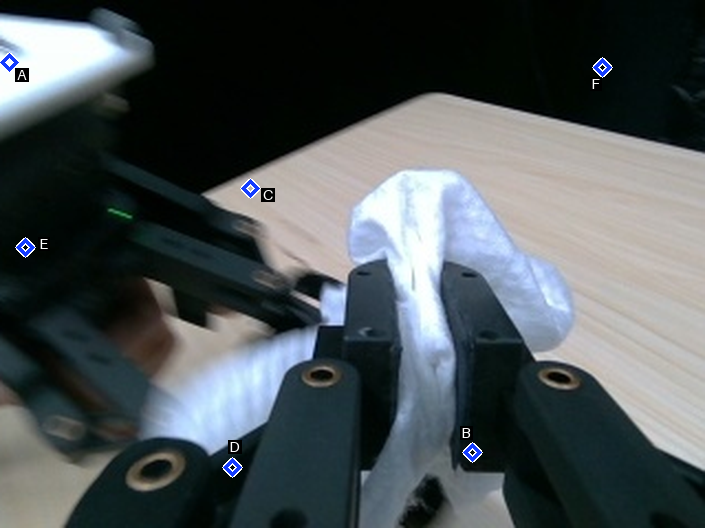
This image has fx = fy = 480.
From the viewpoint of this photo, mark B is 77 mm away.
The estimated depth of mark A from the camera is 111 mm.
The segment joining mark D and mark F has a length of 1521 mm.
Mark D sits 62 mm from the camera.
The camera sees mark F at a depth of 1288 mm.
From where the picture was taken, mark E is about 138 mm away.
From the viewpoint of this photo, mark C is 512 mm away.
